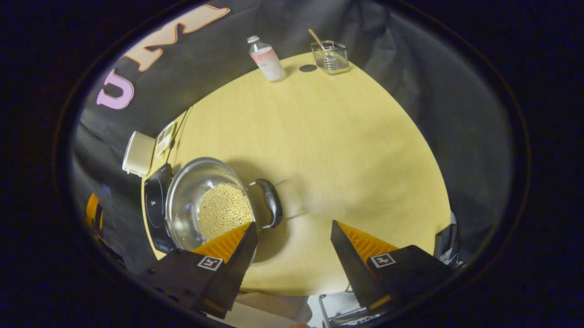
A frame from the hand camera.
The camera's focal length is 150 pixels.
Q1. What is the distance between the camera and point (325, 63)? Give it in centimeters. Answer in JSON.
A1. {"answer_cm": 27.3}

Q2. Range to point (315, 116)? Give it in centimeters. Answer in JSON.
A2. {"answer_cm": 28.7}

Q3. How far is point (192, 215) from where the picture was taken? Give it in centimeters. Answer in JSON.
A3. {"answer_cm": 30.2}

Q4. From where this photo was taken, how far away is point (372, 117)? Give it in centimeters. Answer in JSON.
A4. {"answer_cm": 24.7}

